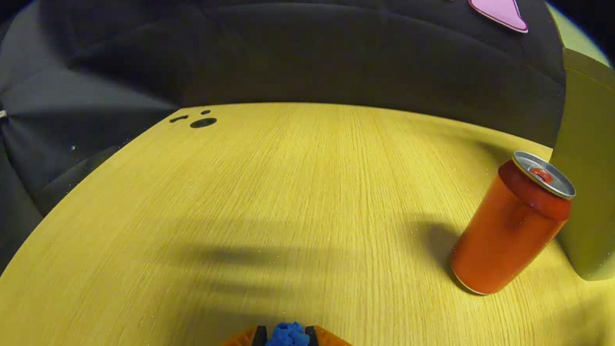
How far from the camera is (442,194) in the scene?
0.871 ft

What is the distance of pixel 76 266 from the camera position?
14.8cm

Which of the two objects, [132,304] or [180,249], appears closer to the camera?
[132,304]

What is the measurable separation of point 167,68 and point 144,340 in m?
0.588

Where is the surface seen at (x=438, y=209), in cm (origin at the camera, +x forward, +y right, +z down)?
(24.1, 14.0, 3.7)

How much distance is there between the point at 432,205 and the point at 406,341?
169mm

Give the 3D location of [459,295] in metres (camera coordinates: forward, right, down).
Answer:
(0.147, 0.123, 0.098)

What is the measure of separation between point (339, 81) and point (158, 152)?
0.380 meters

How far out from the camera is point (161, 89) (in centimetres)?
51.3

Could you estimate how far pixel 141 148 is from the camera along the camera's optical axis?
1.269 ft

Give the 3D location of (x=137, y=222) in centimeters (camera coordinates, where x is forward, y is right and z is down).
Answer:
(21.0, -17.3, 5.0)

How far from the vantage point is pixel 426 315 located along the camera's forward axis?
134 millimetres

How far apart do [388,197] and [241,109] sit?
405 mm

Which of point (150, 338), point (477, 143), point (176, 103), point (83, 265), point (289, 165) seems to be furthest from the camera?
point (176, 103)

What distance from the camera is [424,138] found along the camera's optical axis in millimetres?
414

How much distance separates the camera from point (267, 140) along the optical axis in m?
0.381

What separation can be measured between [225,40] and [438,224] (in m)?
0.513

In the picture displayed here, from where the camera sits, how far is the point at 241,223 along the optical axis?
0.214m

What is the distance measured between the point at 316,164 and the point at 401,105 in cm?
33.0

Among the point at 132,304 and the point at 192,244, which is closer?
the point at 132,304

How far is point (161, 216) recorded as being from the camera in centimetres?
22.1

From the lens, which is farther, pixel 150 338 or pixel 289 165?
pixel 289 165

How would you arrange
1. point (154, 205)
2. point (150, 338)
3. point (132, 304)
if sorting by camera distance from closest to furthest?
point (150, 338) → point (132, 304) → point (154, 205)
